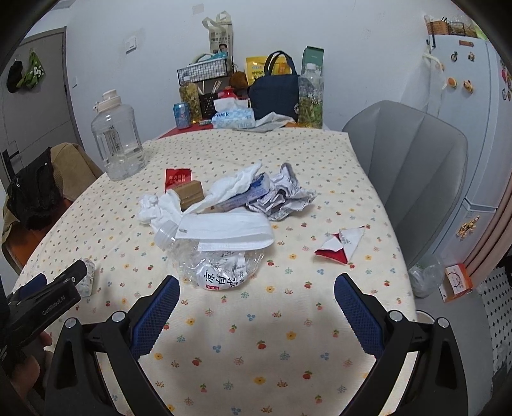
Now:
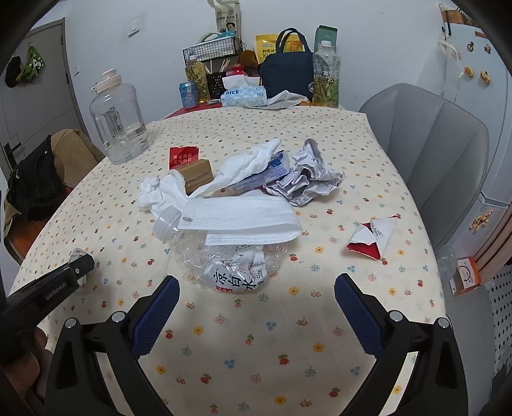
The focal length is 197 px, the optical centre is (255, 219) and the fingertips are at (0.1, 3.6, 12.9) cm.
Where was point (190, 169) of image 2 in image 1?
[184, 188]
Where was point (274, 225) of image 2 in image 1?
[252, 234]
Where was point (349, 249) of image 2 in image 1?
[317, 255]
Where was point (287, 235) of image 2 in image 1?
[263, 242]
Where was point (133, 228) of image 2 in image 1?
[134, 239]
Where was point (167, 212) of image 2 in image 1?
[166, 225]
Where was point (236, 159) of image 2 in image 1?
[224, 181]
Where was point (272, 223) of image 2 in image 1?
[251, 233]
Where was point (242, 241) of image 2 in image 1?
[227, 248]
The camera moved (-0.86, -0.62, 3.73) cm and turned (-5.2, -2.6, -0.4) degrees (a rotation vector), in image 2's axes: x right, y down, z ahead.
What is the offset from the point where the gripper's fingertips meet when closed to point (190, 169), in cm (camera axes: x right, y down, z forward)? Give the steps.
In image 1: (184, 188)
Lens distortion: small
With the camera's turn undone = (184, 188) rotated by (5.2, 2.6, 0.4) degrees = (193, 170)
Shift in x = 193 - 190 = 3 px, too small to triangulate
Estimated depth ~ 22.6 cm
Right of the camera ~ -7.9 cm
Down from the camera ~ -6.2 cm
Offset = (right, down, depth) - fingertips = (-7.9, -6.2, 22.6) - (0.1, 3.6, 12.9) = (-8.0, -9.8, 9.7) cm
Between the fingers? no
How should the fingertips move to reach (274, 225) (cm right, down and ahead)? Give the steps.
In image 1: (252, 234)
Lens distortion: small
With the camera's turn undone = (252, 234) rotated by (5.2, 2.6, 0.4) degrees = (261, 216)
Shift in x = 261 - 274 = -13 px
Pixels from centre = 261 - 255 = 6 px
Depth = (focal length * move right - pixels from centre * move ahead) / shift = (197 * (-0.86) - 6 * 3.73) / (-13) = (-169.42 - 22.38) / (-13) = -191.8 / (-13) = 14.8 cm
Right of the camera = (x - centre x) * depth / focal length = (274 - 255) * 14.8 / 197 = 1.4 cm
Down from the camera = (y - centre y) * depth / focal length = (225 - 219) * 14.8 / 197 = 0.5 cm
Offset = (right, down, depth) - fingertips = (1.4, 0.5, 14.8) - (0.1, 3.6, 12.9) = (1.3, -3.1, 1.9) cm
Between the fingers? no
